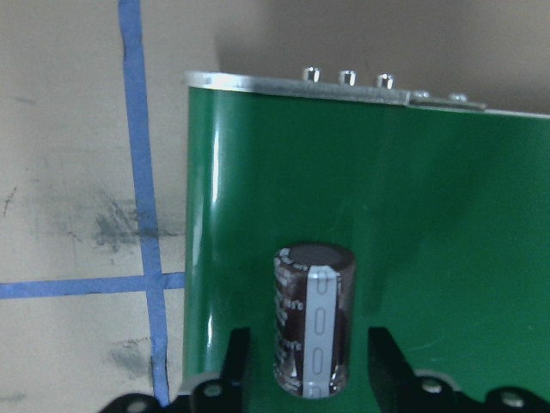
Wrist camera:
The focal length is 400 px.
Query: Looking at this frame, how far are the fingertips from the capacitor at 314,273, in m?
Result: 0.046 m
